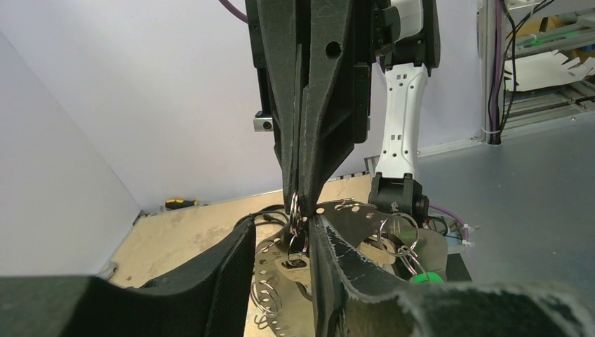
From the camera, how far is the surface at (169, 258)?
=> Approximately 72.8 cm.
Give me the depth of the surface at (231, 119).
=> The depth is 77.2 cm.
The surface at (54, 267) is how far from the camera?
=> 69.3 cm, roughly.
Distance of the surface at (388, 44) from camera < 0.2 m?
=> no
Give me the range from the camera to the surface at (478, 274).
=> Estimated at 45.9 cm.
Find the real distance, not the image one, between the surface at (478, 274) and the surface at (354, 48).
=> I get 43.7 cm.
